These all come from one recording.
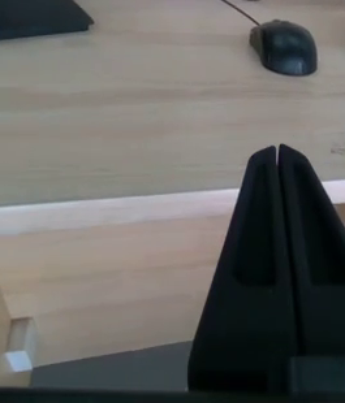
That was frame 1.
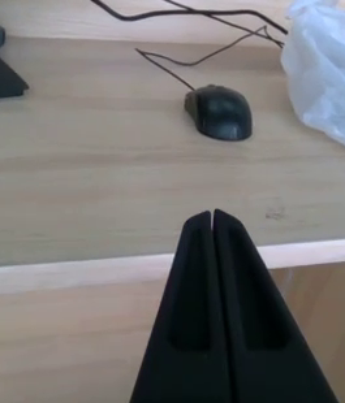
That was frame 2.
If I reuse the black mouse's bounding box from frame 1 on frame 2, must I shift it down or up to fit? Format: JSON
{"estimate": "down"}
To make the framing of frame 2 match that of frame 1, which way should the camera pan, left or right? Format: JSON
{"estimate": "left"}
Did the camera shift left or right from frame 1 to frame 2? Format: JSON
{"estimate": "right"}
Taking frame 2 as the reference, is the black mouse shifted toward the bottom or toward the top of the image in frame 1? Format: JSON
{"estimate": "toward the top"}
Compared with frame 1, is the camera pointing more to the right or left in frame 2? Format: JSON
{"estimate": "right"}
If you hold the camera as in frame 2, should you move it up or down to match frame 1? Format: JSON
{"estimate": "down"}
